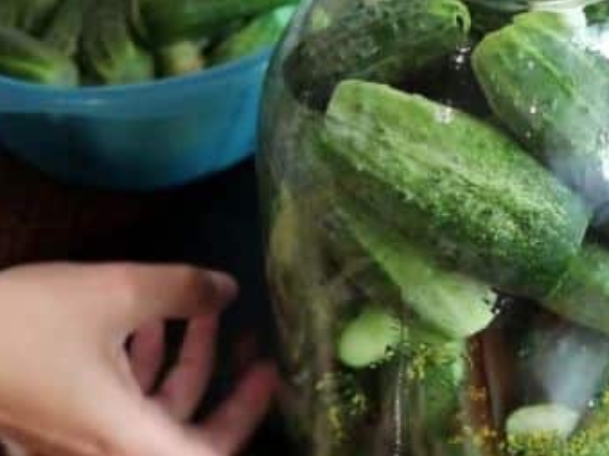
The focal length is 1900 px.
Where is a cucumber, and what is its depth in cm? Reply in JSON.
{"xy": [455, 185], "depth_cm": 67.5}
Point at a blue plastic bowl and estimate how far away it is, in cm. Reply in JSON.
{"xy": [83, 114], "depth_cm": 84.0}
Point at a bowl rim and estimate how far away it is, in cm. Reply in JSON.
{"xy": [6, 87], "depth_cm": 83.8}
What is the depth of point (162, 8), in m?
0.907
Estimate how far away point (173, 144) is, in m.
0.881
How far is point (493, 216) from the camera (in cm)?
67.4
